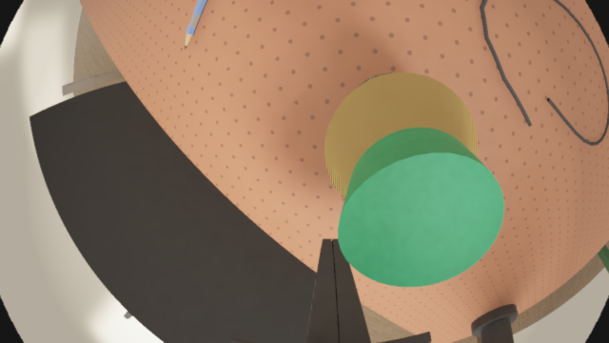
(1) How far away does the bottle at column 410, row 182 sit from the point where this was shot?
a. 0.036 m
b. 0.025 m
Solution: b
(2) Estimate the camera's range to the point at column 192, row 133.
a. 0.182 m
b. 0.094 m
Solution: a
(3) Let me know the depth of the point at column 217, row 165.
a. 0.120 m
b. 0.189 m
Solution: b
